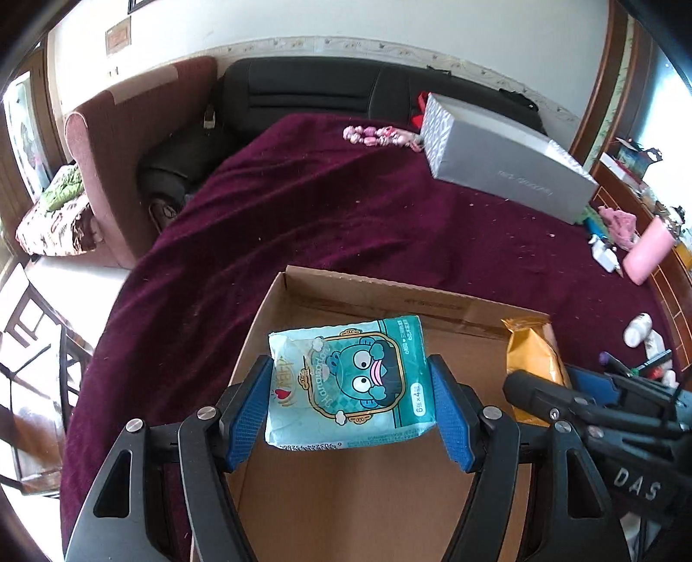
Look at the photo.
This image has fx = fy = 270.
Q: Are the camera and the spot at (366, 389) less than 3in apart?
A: no
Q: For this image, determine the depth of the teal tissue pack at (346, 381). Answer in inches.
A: 3.9in
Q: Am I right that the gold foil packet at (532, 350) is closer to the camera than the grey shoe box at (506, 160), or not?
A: yes
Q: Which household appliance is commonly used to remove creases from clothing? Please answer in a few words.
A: A clothes iron
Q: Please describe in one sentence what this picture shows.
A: Black and blue gripper jaws hold a light-blue cartoon-printed packet over an open cardboard box on a maroon cloth, with sofas and assorted household items in the background.
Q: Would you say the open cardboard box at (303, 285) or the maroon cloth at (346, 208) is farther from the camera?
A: the maroon cloth
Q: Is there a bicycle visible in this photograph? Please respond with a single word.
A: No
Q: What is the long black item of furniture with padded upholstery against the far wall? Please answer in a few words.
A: A black sofa
